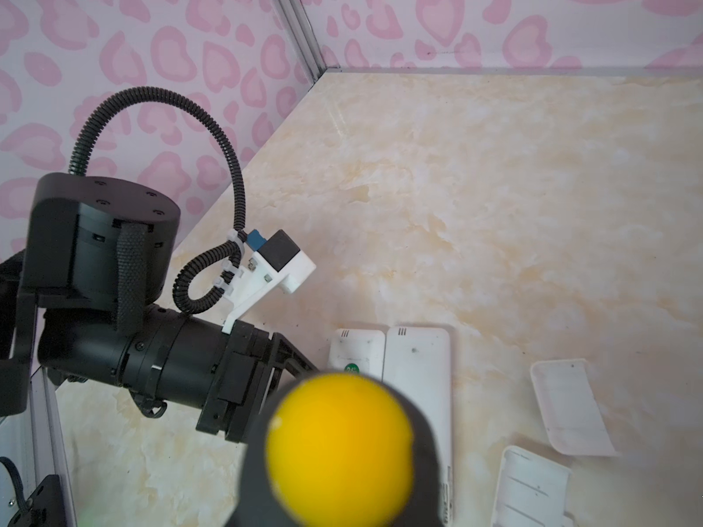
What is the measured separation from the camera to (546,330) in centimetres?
24.1

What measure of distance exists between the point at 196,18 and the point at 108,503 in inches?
25.45

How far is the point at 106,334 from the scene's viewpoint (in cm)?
17.3

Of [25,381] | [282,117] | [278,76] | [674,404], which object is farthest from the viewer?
[282,117]

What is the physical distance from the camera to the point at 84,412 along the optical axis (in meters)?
0.381

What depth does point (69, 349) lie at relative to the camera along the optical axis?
0.166m

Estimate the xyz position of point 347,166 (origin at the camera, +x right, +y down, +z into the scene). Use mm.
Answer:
(-8, -131, 427)

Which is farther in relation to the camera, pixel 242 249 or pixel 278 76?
pixel 278 76

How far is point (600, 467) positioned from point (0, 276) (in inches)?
15.36

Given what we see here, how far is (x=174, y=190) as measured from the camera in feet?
1.754

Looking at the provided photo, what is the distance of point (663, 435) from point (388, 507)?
0.753 ft

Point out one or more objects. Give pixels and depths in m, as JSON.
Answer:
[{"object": "screwdriver", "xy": [339, 442], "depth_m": 0.070}]

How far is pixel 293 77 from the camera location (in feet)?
2.055

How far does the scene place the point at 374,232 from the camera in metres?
0.350

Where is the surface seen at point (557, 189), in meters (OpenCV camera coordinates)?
(0.193, -0.066, 0.295)

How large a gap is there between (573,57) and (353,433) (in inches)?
19.16

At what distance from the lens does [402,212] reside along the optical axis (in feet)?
1.144

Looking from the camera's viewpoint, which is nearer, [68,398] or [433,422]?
[433,422]
